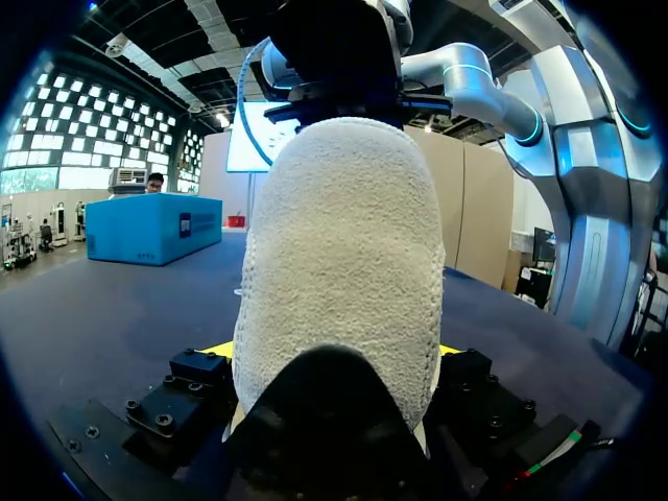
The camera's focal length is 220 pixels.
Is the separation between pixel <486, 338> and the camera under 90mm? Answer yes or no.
no

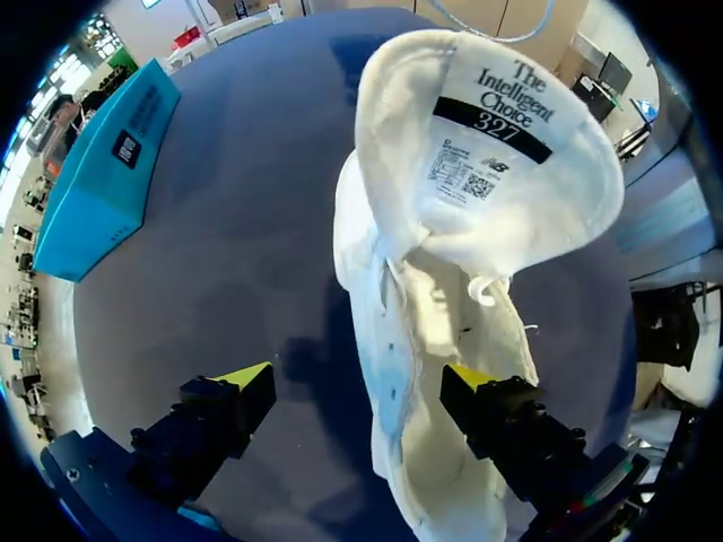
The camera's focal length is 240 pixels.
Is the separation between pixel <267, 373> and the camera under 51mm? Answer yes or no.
no

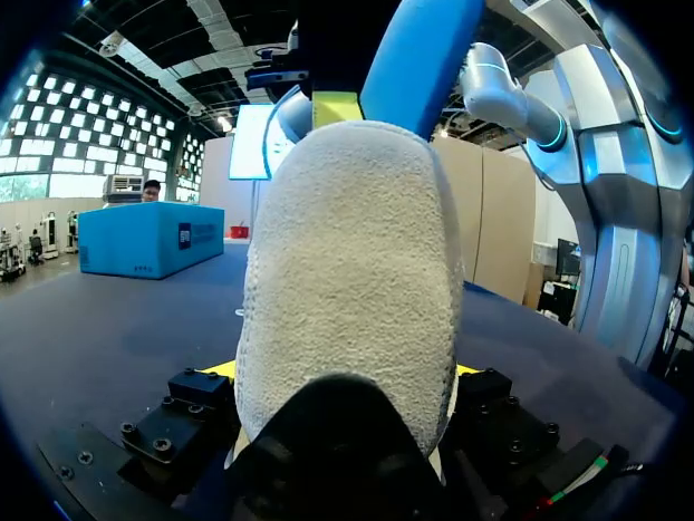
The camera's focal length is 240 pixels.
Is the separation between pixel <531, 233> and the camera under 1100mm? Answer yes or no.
no

